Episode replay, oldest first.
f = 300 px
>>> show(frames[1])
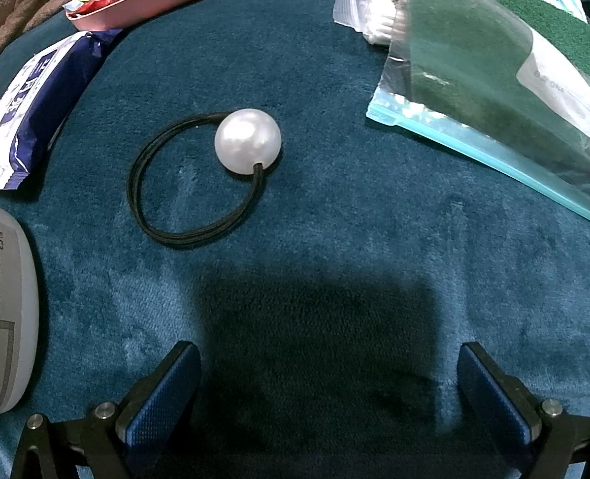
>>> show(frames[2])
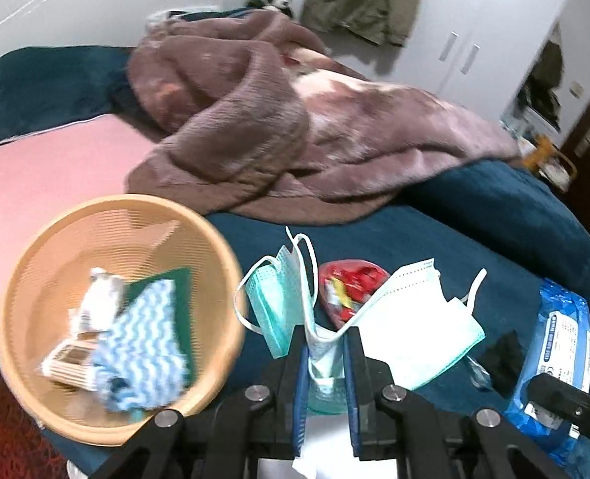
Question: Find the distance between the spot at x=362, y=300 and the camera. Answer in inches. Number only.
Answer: 16.4

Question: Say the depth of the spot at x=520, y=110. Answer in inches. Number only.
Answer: 51.6

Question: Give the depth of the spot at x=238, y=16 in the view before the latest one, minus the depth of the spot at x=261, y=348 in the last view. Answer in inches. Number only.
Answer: -9.0

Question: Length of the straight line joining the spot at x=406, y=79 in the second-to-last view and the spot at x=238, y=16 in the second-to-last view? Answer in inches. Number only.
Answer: 3.7

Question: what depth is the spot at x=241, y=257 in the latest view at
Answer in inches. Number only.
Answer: 18.0

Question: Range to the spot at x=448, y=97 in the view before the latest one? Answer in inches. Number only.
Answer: 4.1

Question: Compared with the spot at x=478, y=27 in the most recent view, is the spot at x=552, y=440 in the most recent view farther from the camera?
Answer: No.

